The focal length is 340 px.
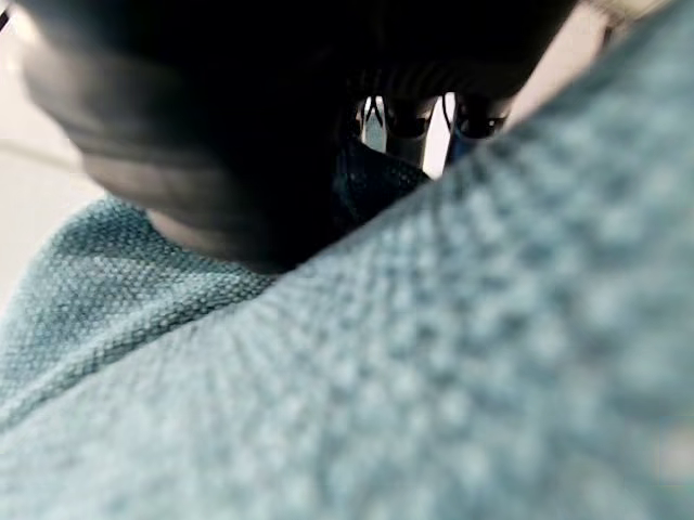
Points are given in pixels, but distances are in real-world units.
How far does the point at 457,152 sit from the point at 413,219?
0.067 metres

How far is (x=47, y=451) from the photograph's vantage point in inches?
2.63

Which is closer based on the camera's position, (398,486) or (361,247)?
(398,486)

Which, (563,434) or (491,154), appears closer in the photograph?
(563,434)

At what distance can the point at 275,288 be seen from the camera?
0.270 feet

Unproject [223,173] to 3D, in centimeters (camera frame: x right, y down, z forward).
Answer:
(-1.9, -1.7, 5.9)

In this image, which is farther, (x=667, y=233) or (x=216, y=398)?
(x=216, y=398)

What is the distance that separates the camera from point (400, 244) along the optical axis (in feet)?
0.198

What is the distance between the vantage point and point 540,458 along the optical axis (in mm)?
37

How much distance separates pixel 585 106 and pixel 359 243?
0.131 ft

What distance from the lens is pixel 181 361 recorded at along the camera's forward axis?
0.071m

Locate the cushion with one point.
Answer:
(326, 412)

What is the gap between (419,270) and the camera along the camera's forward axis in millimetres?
55

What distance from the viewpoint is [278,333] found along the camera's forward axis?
63 mm

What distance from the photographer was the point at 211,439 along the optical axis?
53mm

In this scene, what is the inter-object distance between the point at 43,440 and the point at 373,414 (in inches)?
2.79

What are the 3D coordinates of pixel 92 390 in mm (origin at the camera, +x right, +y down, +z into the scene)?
(-54, 26, 77)
